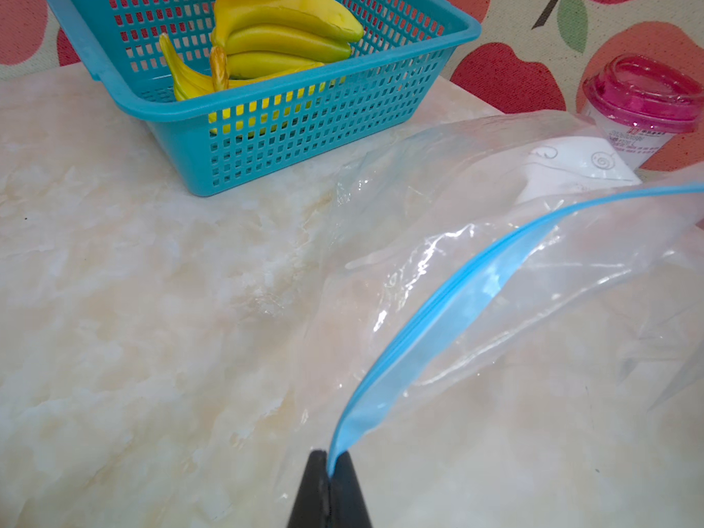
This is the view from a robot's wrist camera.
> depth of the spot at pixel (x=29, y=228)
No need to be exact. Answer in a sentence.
From the viewpoint of this photo, the spot at pixel (x=29, y=228) is 10 inches away.
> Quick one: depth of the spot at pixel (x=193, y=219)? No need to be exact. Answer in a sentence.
The depth of the spot at pixel (x=193, y=219) is 12 inches.
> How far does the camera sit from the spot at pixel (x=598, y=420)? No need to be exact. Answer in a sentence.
Relative to the camera, the spot at pixel (x=598, y=420) sits at a depth of 10 inches.
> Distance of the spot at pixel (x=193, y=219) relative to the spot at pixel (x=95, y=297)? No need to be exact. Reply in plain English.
Straight-line distance, the spot at pixel (x=95, y=297) to the spot at pixel (x=193, y=219): 4 inches.
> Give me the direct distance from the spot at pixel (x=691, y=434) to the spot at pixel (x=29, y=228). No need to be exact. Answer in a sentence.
The distance from the spot at pixel (x=691, y=434) to the spot at pixel (x=29, y=228) is 21 inches.
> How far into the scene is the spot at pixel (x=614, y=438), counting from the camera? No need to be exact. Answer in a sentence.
In camera coordinates, the spot at pixel (x=614, y=438) has a depth of 10 inches.
